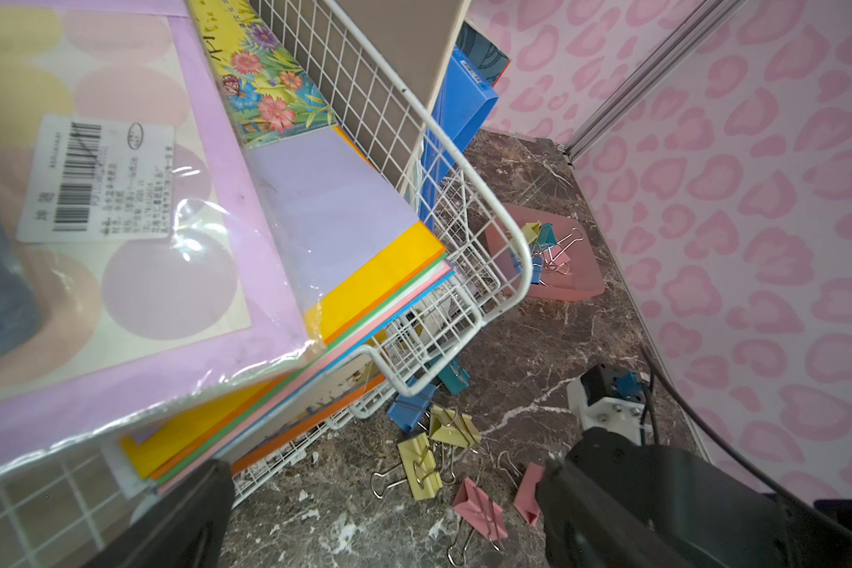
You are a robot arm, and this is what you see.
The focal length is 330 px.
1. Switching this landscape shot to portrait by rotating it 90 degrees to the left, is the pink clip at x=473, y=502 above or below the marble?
Above.
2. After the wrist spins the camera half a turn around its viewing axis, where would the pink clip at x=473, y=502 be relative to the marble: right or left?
Left.
